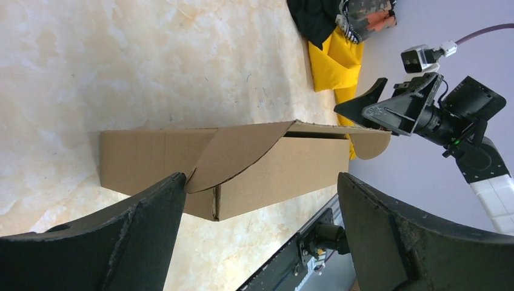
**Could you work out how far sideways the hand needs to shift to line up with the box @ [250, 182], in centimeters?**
0.8 centimeters left

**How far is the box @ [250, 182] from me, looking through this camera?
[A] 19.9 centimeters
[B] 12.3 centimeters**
[A]

